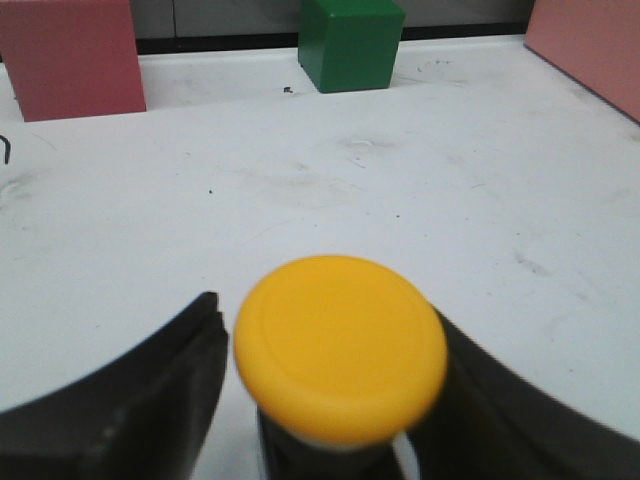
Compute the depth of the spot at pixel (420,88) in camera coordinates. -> Approximately 32.7 cm.
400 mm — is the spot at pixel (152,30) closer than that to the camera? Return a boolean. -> True
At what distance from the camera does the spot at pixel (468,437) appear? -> Approximately 8.1 cm.
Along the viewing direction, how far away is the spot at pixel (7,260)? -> Approximately 18.3 cm.
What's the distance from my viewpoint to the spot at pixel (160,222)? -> Approximately 20.6 cm.
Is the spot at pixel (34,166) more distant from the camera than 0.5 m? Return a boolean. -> False
